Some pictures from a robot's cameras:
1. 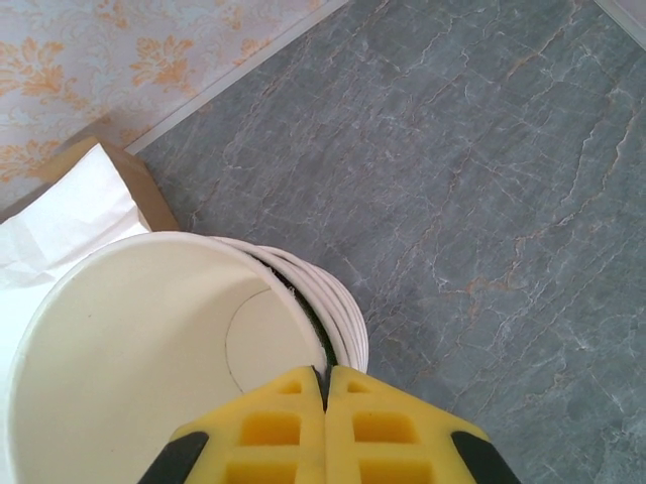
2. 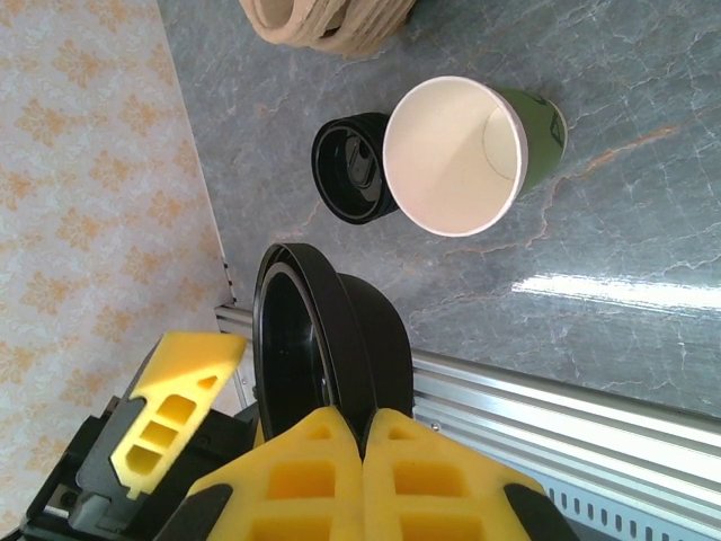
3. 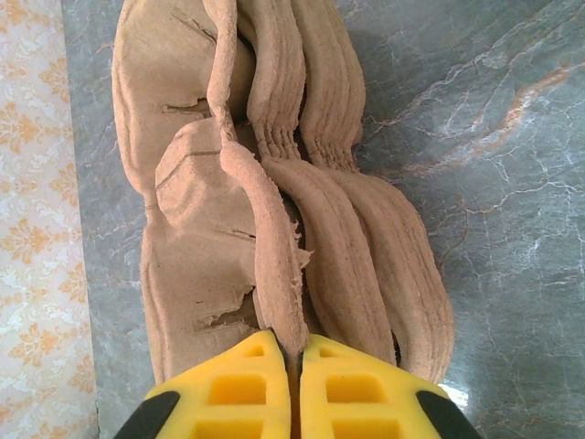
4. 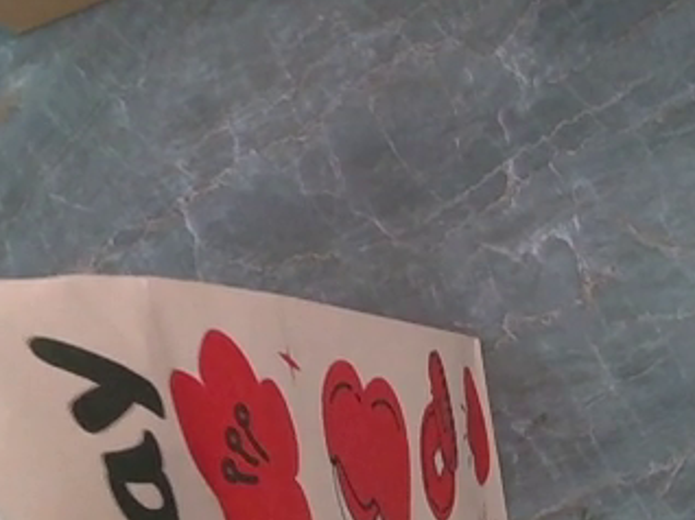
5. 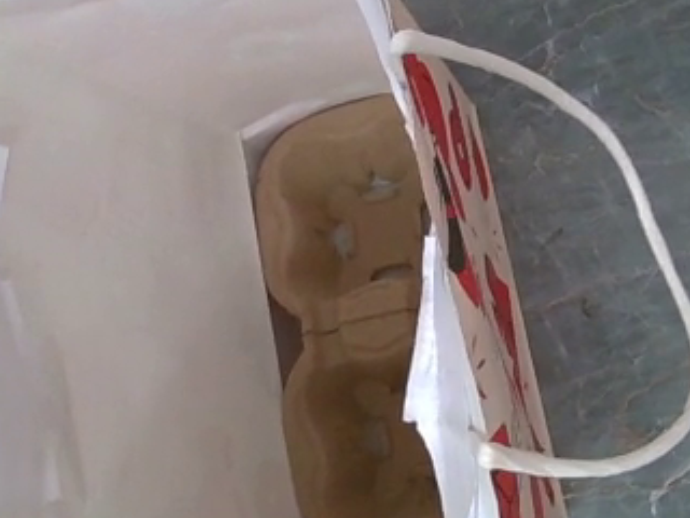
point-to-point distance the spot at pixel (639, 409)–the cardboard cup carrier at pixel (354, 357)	135 millimeters
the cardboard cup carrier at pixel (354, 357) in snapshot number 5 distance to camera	397 millimeters
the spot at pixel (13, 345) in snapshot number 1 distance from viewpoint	296 millimeters
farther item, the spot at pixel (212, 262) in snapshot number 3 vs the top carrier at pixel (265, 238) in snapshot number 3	the spot at pixel (212, 262) in snapshot number 3
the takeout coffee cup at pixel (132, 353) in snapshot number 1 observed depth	132 millimeters
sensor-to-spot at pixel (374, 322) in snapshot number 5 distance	396 millimeters
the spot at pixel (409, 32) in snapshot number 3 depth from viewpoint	190 millimeters
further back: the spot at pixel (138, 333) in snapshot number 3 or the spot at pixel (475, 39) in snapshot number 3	the spot at pixel (138, 333) in snapshot number 3
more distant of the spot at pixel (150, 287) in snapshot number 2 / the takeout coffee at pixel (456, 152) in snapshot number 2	the spot at pixel (150, 287) in snapshot number 2
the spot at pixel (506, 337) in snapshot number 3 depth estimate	179 millimeters
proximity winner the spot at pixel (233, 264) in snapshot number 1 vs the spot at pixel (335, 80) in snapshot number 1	the spot at pixel (233, 264) in snapshot number 1
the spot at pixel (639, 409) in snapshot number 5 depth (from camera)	394 millimeters
